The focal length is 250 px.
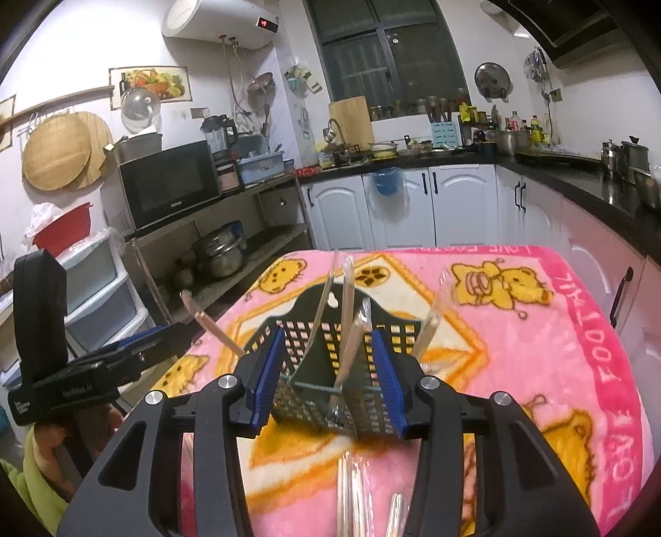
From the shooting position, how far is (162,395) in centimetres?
6.5

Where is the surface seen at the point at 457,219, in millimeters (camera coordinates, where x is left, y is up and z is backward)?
(-773, 307, -1359)

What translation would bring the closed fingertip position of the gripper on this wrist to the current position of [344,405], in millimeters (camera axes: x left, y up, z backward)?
(-14, -85, -79)

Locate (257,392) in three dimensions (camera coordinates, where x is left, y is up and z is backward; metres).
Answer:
(0.024, -0.041, -0.077)

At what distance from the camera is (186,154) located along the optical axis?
804 millimetres

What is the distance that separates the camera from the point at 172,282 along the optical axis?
3.591 feet

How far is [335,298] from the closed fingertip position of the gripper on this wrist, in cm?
12.2

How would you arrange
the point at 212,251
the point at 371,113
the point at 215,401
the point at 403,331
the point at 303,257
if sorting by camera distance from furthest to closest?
the point at 371,113, the point at 212,251, the point at 303,257, the point at 403,331, the point at 215,401

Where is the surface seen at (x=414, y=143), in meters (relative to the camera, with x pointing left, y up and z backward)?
(-0.605, 0.899, -1.545)

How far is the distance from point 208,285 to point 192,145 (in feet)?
2.078

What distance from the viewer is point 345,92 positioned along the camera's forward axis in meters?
1.821

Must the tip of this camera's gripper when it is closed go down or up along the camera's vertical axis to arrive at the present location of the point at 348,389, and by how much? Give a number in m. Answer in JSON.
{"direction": "down", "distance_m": 0.061}

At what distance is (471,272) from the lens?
472 millimetres

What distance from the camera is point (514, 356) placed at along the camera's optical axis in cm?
26.4

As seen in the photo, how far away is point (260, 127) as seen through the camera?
171.2cm

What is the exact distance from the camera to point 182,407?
0.218 feet

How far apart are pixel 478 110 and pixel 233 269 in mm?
1959

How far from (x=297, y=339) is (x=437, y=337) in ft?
0.687

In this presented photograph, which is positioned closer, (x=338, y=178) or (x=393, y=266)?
(x=393, y=266)

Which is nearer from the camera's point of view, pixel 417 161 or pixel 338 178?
pixel 417 161

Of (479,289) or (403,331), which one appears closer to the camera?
(403,331)

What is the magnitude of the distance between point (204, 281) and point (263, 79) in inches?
61.41

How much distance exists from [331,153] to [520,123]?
1.394 m

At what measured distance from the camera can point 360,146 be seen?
5.981ft

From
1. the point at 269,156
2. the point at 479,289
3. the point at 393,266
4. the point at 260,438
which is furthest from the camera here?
the point at 269,156

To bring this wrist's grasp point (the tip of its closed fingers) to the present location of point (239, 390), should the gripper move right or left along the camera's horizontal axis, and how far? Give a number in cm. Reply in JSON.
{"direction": "left", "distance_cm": 3.1}

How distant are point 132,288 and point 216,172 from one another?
59.5cm
